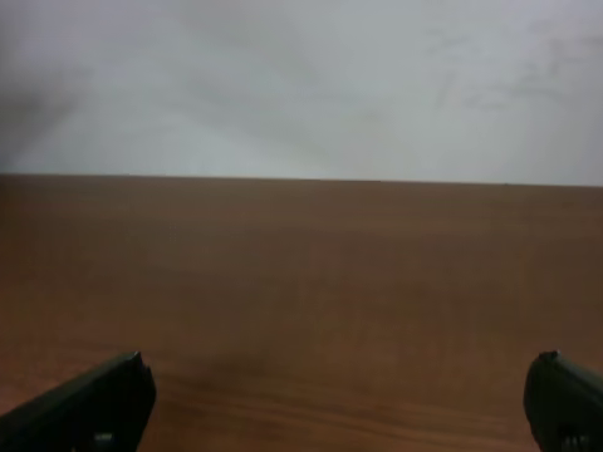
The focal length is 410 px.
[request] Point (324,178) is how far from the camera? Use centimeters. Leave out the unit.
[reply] 64.3
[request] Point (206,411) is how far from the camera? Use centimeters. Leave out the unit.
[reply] 29.6
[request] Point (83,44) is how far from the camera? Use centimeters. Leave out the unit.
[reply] 64.0
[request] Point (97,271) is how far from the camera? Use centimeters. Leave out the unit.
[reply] 47.5
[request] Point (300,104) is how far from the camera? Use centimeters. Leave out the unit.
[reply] 59.4
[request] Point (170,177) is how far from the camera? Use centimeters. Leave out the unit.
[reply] 71.4
